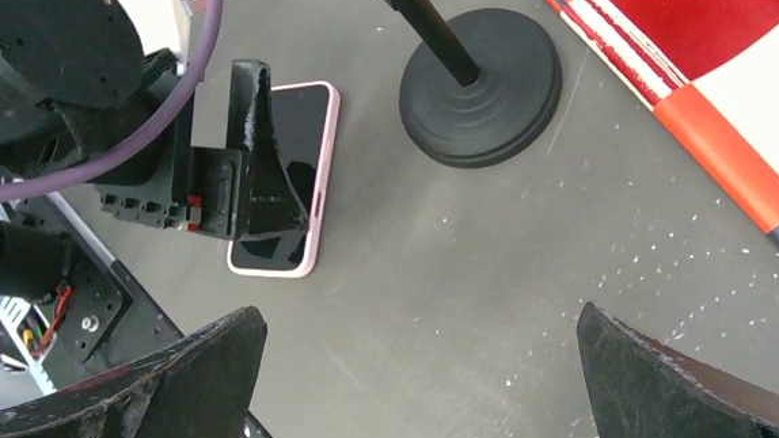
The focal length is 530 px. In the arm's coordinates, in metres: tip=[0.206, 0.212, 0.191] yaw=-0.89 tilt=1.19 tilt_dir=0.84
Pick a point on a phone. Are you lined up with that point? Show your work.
Phone: at (306, 106)
Where the gripper would land, going straight down: (541, 362)
Offset right in the picture ≈ -0.167 m
Offset up in the picture ≈ 0.199 m
Picture right, in the arm's axes = (cos(yaw), sin(yaw)) = (cos(-0.89), sin(-0.89)) = (0.629, -0.777)
Picture up, in the arm's axes = (-sin(yaw), cos(yaw)) = (0.777, 0.629)
Move = offset right × picture right + offset up × picture up = -0.167 × (0.629, -0.777) + 0.199 × (0.777, 0.629) = (0.050, 0.255) m
New position = tip + move = (0.206, 0.212) + (0.050, 0.255) = (0.256, 0.467) m
Length of the move = √(0.050² + 0.255²) = 0.260 m
Lined up (within 0.02 m)? 0.260 ≥ 0.02, so no
